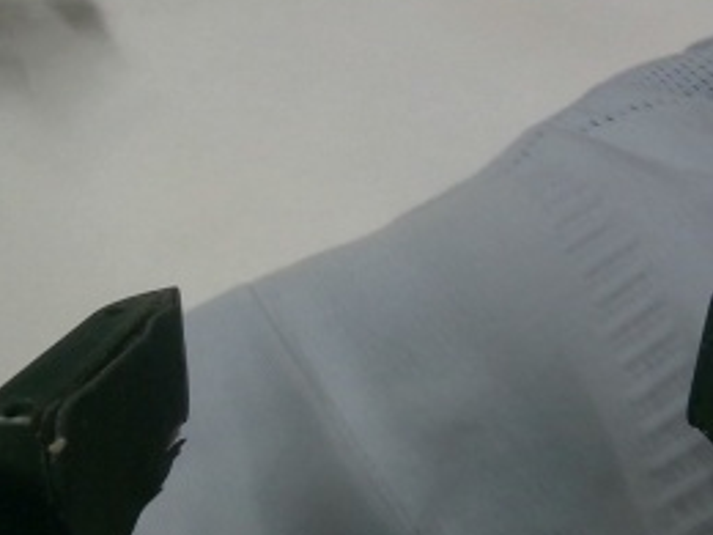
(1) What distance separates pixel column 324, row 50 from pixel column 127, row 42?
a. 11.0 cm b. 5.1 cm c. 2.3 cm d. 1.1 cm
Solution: a
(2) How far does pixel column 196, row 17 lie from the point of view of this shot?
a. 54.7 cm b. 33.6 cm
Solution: b
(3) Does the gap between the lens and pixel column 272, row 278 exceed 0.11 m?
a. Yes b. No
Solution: a
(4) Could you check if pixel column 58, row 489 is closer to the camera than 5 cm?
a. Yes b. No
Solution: b
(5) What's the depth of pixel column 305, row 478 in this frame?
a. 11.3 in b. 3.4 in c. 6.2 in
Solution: c
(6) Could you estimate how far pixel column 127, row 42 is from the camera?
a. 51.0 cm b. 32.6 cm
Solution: b
